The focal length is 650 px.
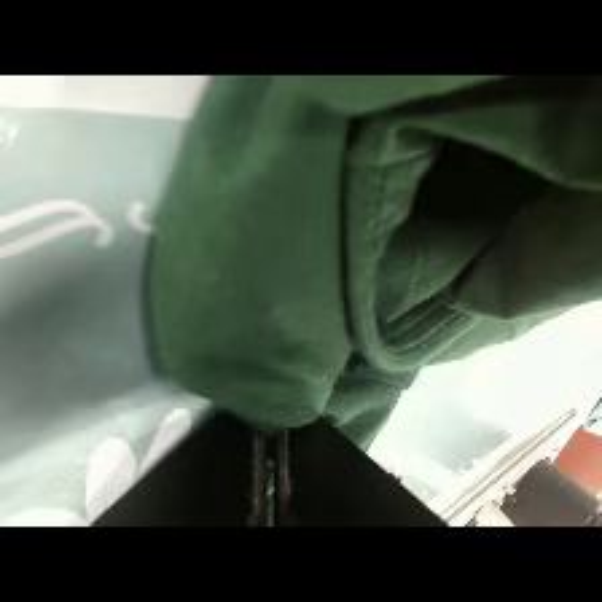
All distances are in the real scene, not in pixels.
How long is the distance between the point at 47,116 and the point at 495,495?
61.6 centimetres

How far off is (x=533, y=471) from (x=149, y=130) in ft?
2.158

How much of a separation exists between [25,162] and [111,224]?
19 millimetres

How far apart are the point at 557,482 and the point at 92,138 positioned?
0.663 meters

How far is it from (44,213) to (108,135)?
0.052 ft

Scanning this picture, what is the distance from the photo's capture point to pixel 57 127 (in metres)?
0.094

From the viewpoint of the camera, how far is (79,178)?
0.101m

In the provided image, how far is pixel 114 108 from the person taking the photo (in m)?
0.099

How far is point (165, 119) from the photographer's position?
106 millimetres

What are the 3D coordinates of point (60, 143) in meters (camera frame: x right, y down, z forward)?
(-0.033, -0.025, 0.096)

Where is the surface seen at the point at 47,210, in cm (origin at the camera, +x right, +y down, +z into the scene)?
(-3.6, -1.6, 10.0)

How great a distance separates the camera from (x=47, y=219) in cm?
10.1

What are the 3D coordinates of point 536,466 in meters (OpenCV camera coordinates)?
(0.267, 0.162, 0.675)

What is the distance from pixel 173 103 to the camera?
0.345 ft

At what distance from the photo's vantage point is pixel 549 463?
27.25 inches

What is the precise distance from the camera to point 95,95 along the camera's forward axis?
95 mm

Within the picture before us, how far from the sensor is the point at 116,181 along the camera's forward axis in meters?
0.106
